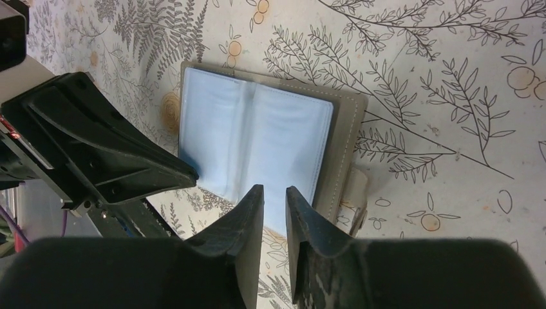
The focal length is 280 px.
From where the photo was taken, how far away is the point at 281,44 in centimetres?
18.3

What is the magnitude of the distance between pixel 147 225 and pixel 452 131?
31.7cm

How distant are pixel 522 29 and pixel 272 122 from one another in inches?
4.98

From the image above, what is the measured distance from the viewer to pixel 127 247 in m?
0.033

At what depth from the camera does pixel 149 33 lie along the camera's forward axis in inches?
10.56

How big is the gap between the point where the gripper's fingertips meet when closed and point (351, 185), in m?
0.050

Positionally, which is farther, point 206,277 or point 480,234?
point 480,234

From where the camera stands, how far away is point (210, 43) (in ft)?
0.729

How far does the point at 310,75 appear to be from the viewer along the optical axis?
0.571 feet

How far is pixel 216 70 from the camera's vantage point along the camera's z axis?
220 mm

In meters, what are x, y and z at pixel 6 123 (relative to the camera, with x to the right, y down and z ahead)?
(-0.173, -0.022, 0.178)

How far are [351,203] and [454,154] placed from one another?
6.1 centimetres

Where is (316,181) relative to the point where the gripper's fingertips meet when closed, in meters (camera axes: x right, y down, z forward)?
(0.025, -0.004, 0.018)

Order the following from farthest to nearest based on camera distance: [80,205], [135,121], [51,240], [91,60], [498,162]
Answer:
[91,60], [135,121], [80,205], [498,162], [51,240]

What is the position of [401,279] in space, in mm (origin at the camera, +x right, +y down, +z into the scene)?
(14, 13, 30)

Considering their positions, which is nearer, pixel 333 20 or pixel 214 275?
pixel 214 275

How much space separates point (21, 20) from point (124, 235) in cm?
26.0

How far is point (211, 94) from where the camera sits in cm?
20.5

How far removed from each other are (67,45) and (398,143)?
1.500 feet

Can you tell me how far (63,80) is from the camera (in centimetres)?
20.1

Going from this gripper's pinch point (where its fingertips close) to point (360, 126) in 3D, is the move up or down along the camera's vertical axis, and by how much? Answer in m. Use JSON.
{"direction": "up", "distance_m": 0.036}

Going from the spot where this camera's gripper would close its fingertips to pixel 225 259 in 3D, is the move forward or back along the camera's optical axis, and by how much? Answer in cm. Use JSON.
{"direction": "back", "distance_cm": 9.6}

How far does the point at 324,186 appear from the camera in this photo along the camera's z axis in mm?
177

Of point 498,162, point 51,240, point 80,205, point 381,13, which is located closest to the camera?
point 51,240

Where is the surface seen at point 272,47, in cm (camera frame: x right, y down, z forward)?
(-0.2, -7.4, 18.8)

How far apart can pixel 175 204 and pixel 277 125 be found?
165 millimetres
